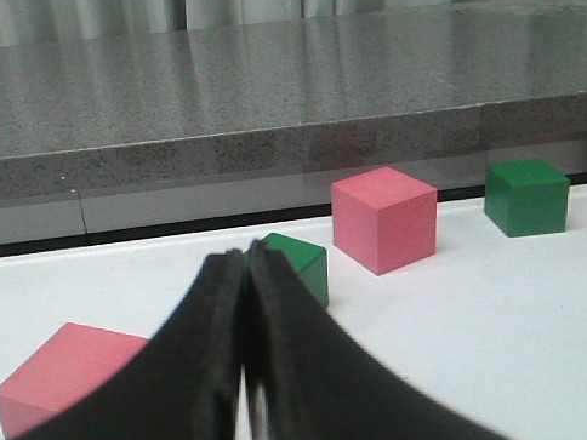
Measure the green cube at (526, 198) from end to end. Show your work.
True size ≈ 6.5 cm
Edges: (526, 160), (526, 234)
Apparent size = 234 - 160 = 74 px
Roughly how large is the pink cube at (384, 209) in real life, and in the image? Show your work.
True size ≈ 9.0 cm
Edges: (384, 167), (384, 272)
Apparent size = 272 - 167 = 105 px
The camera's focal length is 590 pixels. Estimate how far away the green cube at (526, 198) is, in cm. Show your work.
Depth = focal length · true size / apparent size = 590 · 6.5 / 74 = 51.8 cm
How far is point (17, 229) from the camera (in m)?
0.56
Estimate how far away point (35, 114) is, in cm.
64.8
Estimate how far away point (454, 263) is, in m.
0.48
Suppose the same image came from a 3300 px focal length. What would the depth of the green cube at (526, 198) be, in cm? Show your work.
Depth = focal length · true size / apparent size = 3300 · 6.5 / 74 = 289.9 cm
